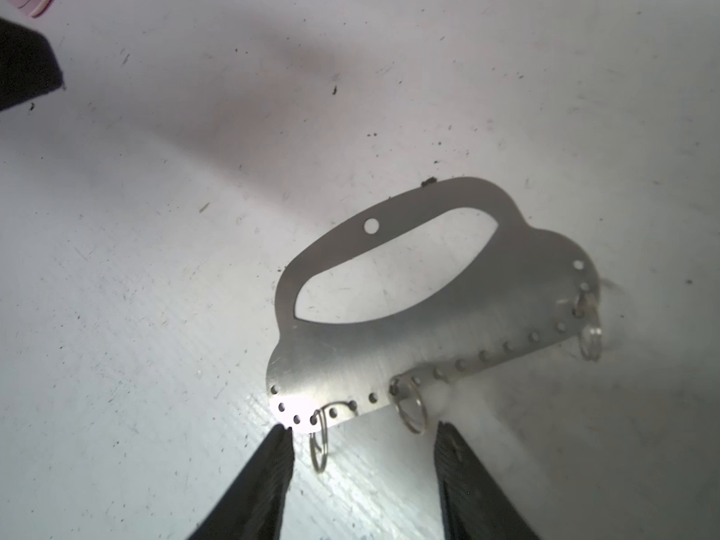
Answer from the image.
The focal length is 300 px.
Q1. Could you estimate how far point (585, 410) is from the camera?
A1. 11.4 cm

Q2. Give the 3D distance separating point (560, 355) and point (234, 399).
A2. 15.2 cm

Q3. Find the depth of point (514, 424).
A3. 11.9 cm

